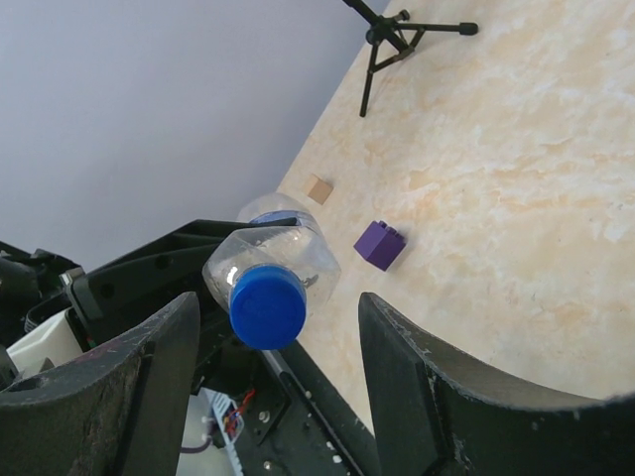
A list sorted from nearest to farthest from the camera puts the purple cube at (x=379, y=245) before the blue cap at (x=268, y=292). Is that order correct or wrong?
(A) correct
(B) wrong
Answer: B
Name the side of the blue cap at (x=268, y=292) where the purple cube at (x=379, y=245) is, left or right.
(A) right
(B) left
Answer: A
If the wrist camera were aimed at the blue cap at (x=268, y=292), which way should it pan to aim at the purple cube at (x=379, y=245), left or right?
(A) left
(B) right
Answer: B
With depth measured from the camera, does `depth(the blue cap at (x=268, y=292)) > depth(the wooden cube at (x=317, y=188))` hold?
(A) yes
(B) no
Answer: B
